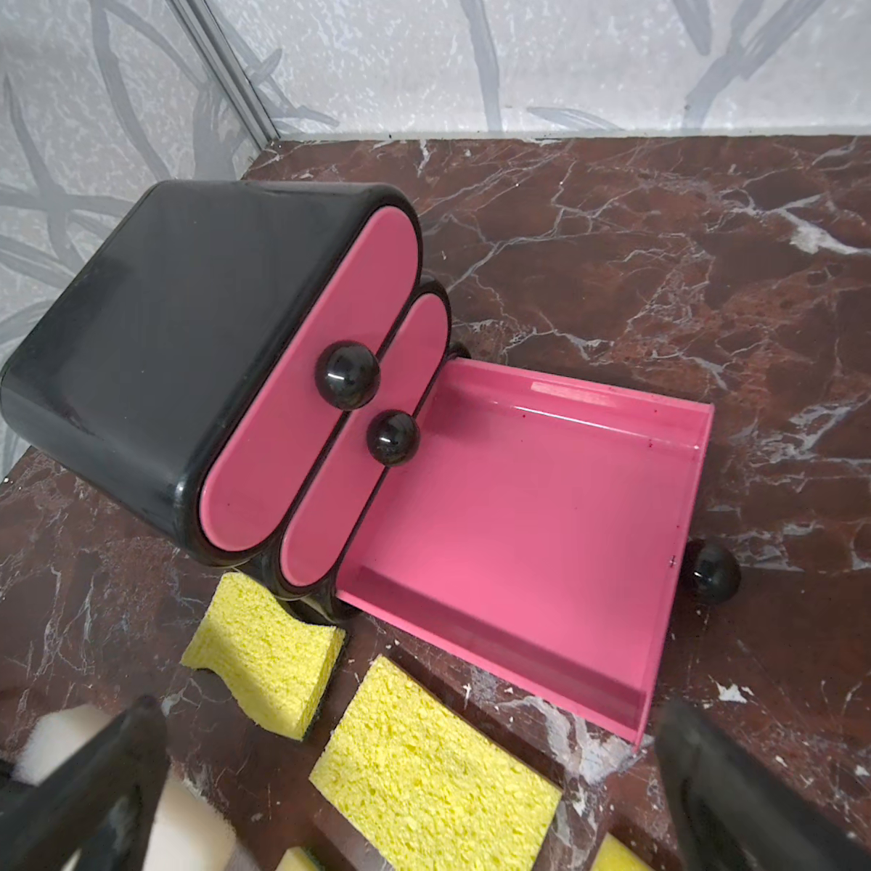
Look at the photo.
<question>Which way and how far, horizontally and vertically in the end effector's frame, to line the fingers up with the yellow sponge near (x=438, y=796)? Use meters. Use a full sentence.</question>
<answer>In the gripper frame, pointing the fingers straight at the yellow sponge near (x=438, y=796) calls for a shift of 0.016 meters right and 0.186 meters down.</answer>
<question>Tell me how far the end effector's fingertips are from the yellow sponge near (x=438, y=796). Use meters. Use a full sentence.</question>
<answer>From the fingertips, the distance to the yellow sponge near (x=438, y=796) comes to 0.207 meters.</answer>
